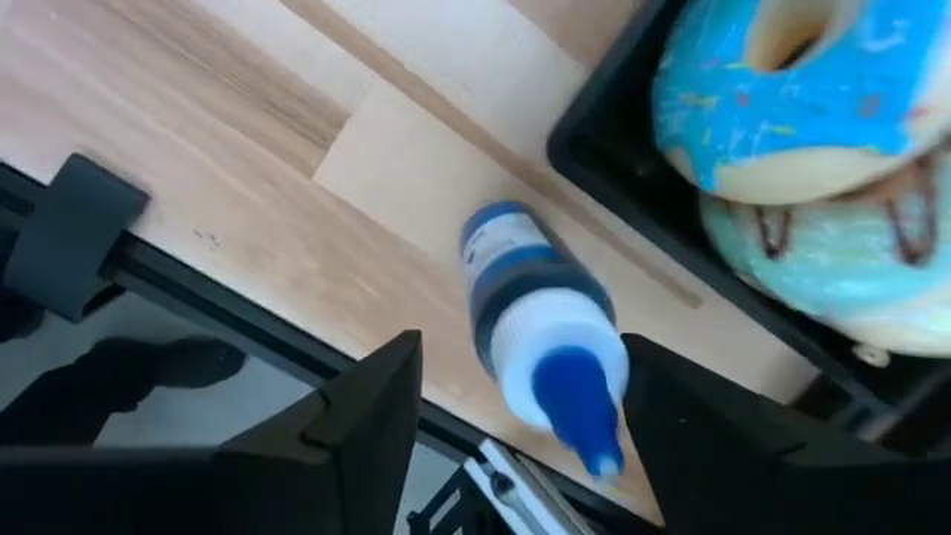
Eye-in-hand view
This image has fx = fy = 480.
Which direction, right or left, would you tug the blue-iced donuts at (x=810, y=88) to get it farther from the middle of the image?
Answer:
right
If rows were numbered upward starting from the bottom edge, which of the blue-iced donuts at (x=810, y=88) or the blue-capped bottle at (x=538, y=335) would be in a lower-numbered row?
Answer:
the blue-capped bottle
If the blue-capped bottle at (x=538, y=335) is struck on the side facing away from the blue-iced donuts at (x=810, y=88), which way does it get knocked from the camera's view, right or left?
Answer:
right
